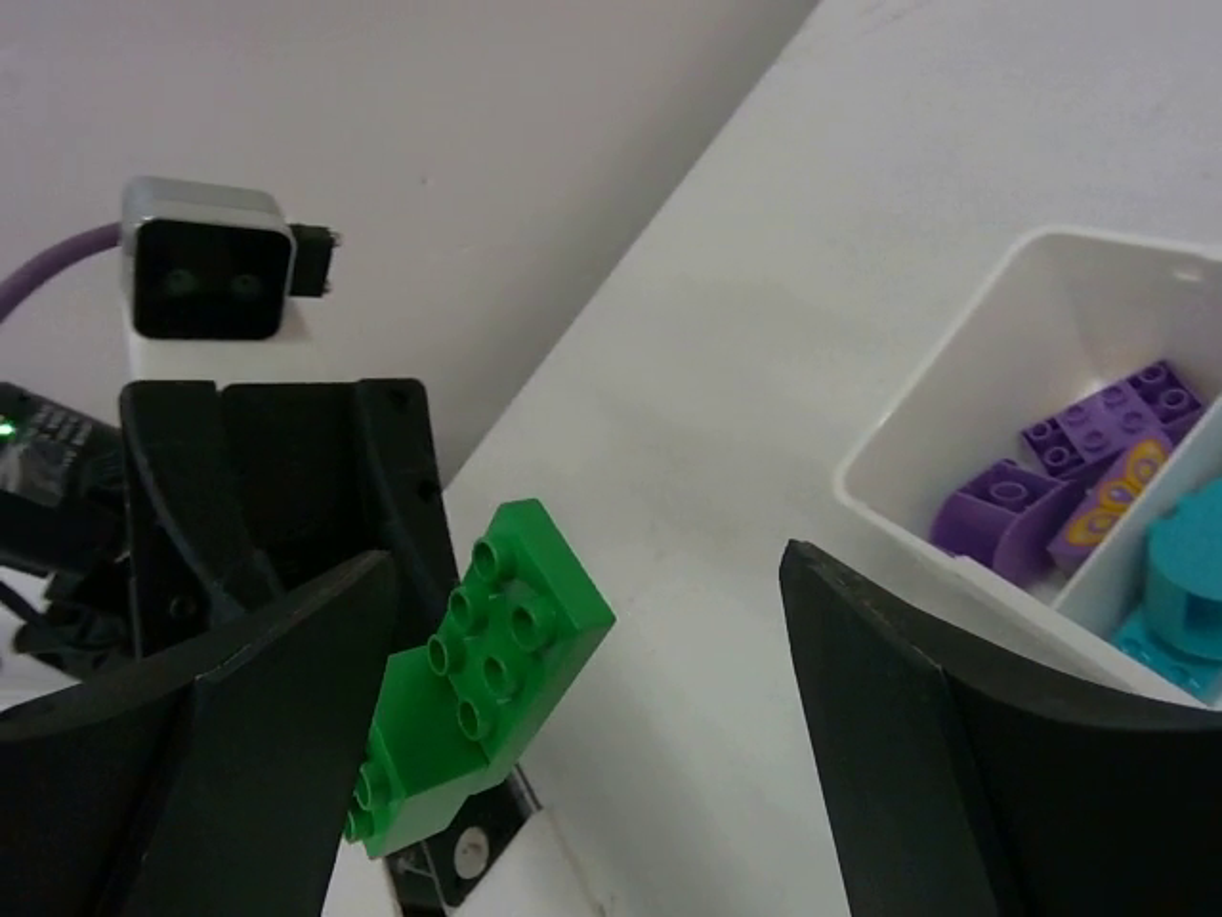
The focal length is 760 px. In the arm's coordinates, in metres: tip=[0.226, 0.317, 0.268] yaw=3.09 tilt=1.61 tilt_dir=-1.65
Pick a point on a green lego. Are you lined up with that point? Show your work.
Green lego: at (464, 702)
Going straight down, the gripper lands at: (588, 561)
Offset right in the picture ≈ -0.038 m
Offset up in the picture ≈ -0.017 m
Picture right, in the arm's axes = (cos(yaw), sin(yaw)) = (cos(3.09), sin(3.09)) = (-0.999, 0.052)
Picture up, in the arm's axes = (-sin(yaw), cos(yaw)) = (-0.052, -0.999)
Move = offset right · picture right + offset up · picture up = -0.038 · (-0.999, 0.052) + (-0.017) · (-0.052, -0.999) = (0.039, 0.015) m
Goal = tip + move = (0.226, 0.317) + (0.039, 0.015) = (0.265, 0.332) m
Length of the move = √(0.039² + 0.015²) = 0.042 m
Lined up (within 0.02 m)? 0.042 ≥ 0.02, so no
